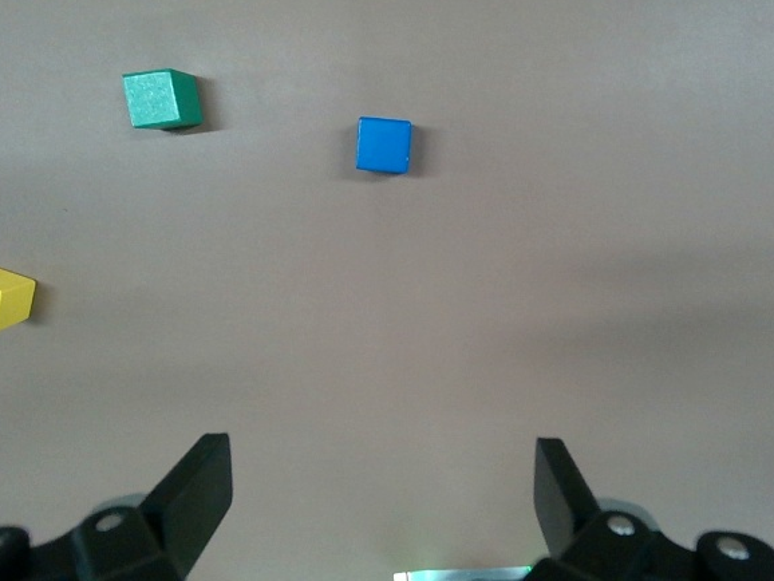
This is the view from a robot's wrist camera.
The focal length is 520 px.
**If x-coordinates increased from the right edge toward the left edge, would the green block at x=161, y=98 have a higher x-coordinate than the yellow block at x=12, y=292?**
No

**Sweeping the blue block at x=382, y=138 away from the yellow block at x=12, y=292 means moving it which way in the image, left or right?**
Right

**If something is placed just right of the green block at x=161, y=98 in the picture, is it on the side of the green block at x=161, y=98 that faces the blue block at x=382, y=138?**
Yes

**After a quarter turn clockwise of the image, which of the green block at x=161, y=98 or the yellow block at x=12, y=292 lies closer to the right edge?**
The green block

